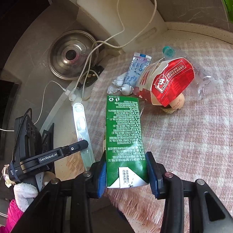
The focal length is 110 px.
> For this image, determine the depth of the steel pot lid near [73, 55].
50.8 centimeters
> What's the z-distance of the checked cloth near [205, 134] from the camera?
13.0 centimeters
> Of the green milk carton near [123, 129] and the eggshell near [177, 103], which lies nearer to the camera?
The green milk carton
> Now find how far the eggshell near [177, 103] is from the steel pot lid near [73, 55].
57.4 centimeters
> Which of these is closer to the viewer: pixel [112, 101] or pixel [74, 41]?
Pixel [112, 101]
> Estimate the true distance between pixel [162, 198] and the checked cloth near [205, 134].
13.5 centimeters
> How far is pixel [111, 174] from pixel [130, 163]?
2.0 centimeters
